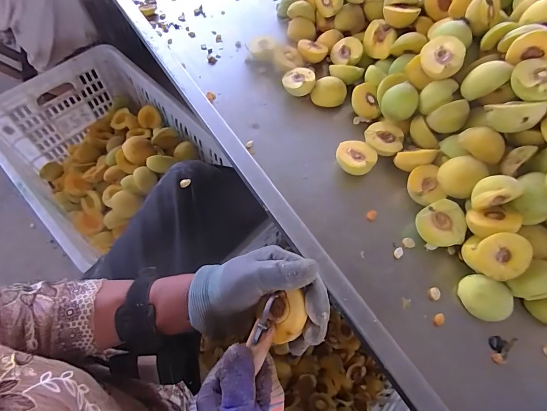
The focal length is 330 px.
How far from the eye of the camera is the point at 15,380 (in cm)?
23.4

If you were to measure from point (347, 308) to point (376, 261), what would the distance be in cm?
10.9

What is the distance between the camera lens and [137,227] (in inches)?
19.06

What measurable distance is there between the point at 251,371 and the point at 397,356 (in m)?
0.17

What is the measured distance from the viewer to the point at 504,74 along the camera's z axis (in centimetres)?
46.7

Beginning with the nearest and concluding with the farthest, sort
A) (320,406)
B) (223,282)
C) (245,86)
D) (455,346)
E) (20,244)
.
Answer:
(223,282)
(455,346)
(320,406)
(245,86)
(20,244)

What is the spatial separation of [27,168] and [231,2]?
0.66m

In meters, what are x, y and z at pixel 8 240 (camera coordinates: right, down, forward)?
(-0.736, 0.096, 0.903)

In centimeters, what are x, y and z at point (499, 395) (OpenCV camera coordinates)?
(26.2, 22.0, 39.5)

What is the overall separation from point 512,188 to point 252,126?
383mm

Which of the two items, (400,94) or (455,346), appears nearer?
(455,346)

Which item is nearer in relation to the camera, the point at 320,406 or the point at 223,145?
the point at 223,145

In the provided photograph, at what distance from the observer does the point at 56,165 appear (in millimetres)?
898

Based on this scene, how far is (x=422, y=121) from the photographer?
0.54m

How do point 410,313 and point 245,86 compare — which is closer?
point 410,313

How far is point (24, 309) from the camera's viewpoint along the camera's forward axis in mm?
293

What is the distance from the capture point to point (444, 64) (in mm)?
502

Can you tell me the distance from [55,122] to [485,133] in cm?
98.0

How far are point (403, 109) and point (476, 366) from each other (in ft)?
1.22

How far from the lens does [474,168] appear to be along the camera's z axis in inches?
18.07

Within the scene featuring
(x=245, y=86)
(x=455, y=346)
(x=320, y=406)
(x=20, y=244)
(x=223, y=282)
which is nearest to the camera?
(x=223, y=282)

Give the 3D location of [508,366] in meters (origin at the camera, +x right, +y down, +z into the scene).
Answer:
(0.282, 0.193, 0.409)

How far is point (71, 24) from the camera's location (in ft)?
2.91
